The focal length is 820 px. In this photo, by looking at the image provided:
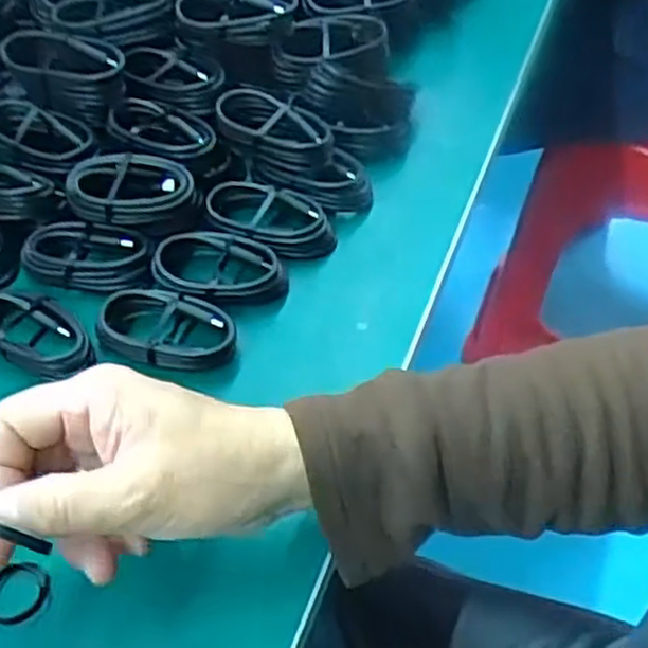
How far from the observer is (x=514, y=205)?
1019 millimetres

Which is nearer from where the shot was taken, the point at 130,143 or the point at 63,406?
the point at 63,406

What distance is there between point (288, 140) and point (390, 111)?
0.241ft

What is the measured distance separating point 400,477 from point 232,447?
6.8 centimetres

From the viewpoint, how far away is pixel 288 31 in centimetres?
50.6

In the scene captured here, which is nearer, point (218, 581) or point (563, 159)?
point (218, 581)

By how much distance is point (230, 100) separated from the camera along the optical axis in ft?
1.582

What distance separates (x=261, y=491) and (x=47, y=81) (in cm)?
30.6

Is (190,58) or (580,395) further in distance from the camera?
(190,58)

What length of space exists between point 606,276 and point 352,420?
1.137 m

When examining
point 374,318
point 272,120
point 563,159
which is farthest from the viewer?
point 563,159

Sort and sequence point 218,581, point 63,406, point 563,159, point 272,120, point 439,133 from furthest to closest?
point 563,159
point 439,133
point 272,120
point 218,581
point 63,406

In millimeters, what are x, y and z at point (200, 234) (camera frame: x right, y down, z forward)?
(-67, -49, 448)

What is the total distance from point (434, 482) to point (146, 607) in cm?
14.4

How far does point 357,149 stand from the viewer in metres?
0.494

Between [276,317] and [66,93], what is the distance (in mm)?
183

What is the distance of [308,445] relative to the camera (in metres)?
0.310

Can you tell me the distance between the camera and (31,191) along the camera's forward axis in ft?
1.470

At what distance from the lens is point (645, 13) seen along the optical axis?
2.511 feet

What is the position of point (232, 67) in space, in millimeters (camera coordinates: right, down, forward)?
(-56, -155, 505)

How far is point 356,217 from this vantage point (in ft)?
1.559

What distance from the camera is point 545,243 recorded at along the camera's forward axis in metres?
1.085

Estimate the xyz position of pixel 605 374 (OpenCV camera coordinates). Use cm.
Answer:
(11.2, 2.0, 33.0)
